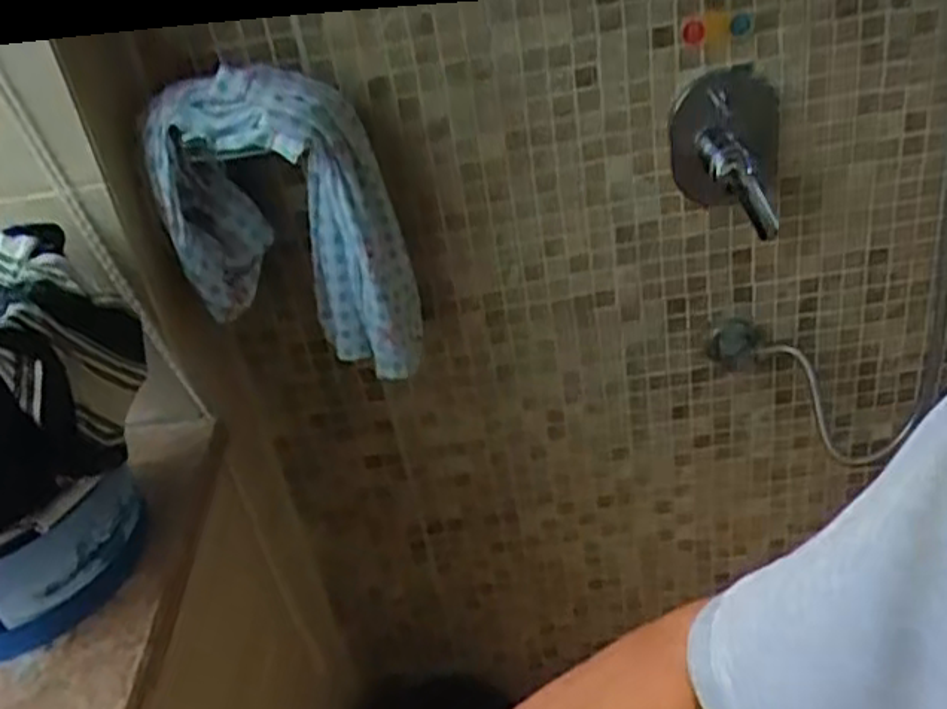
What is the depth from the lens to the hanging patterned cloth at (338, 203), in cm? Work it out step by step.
Edge pixels: (271, 66), (379, 377)
Actual size across the line of sight ~ 31.6 cm
Apparent size = sqrt((379 - 271)**2 + (377 - 66)**2) = 329 px
Focal length ~ 910 px
Depth = focal length * actual size / apparent size = 910 * 31.6 / 329 = 87.4 cm
